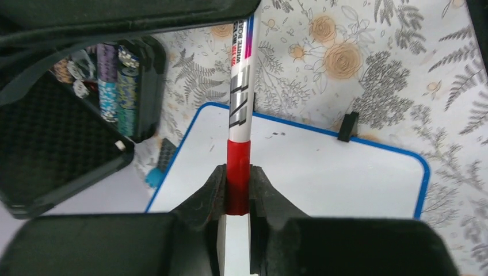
From the fingertips, the distance to the marker @ x=241, y=92 comes to 6 cm.
